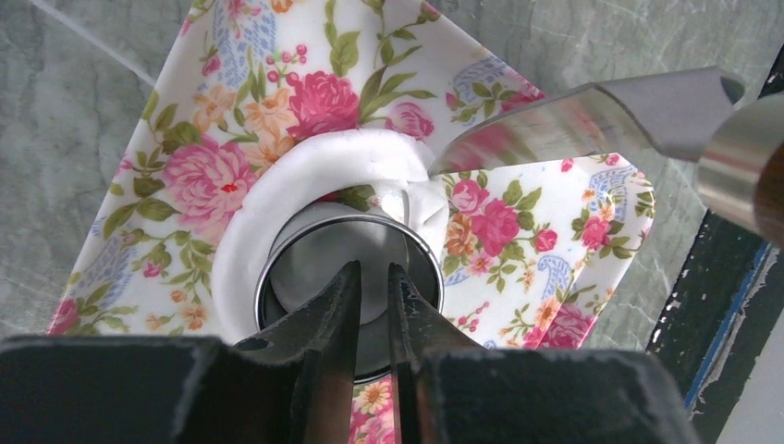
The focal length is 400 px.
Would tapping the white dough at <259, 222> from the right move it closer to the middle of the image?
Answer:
No.
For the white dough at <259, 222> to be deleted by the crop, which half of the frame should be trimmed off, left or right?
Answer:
Left.
